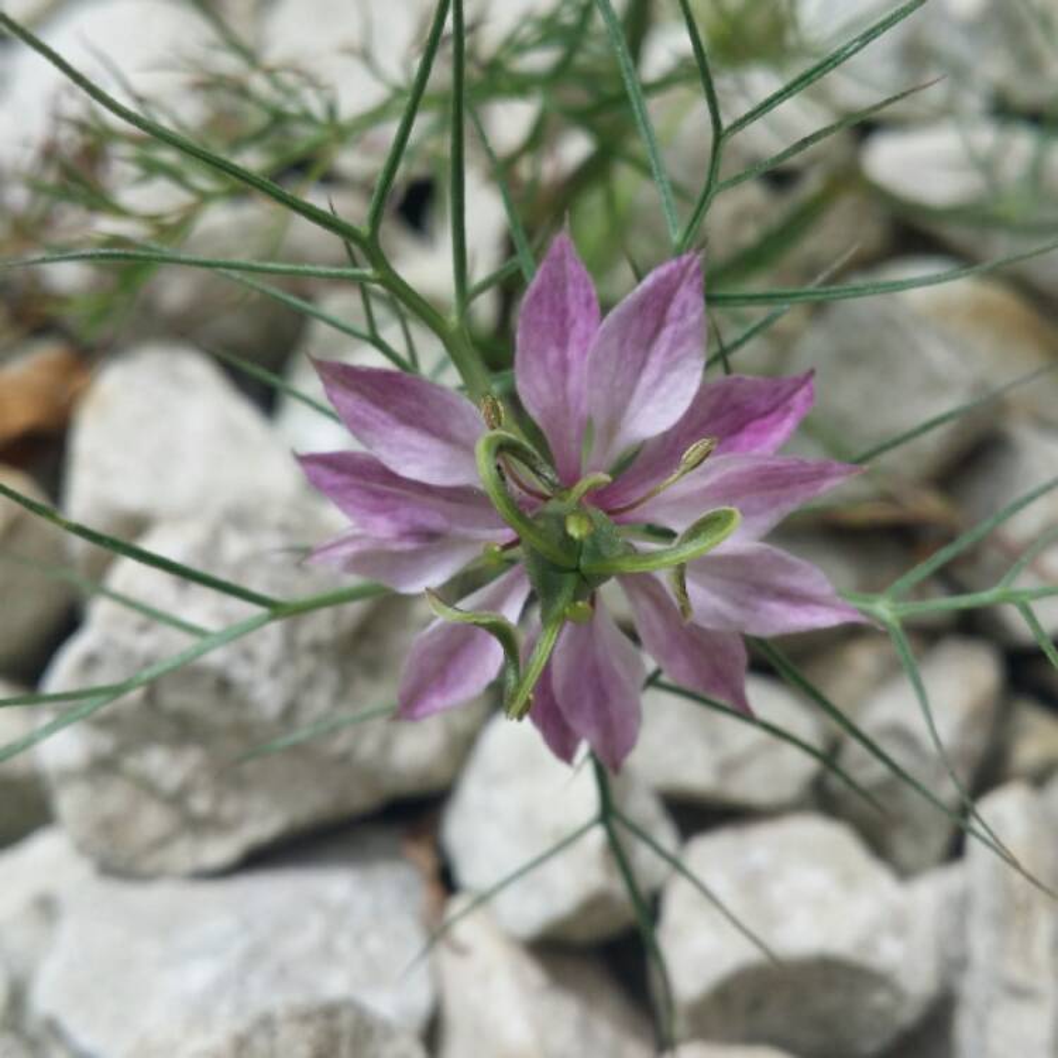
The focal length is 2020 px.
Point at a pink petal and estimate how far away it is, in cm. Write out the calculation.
Location: (557, 353)
Opposite edges: (560, 234), (566, 483)
Size in the image = √((566 − 560)² + (483 − 234)²) = 249 px
Actual size ≈ 1.8 cm
Depth = focal length × actual size ÷ size in the image = 2020 × 1.8 ÷ 249 = 14.6 cm
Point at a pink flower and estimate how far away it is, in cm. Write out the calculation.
Location: (586, 509)
Opposite edges: (319, 488), (852, 471)
Size in the image = √((852 − 319)² + (488 − 471)²) = 533 px
Actual size ≈ 3.9 cm
Depth = focal length × actual size ÷ size in the image = 2020 × 3.9 ÷ 533 = 14.8 cm
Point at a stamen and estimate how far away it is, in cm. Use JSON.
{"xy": [676, 474], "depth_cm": 13.8}
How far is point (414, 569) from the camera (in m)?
0.150
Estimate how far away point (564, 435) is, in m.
0.148
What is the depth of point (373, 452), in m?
0.147
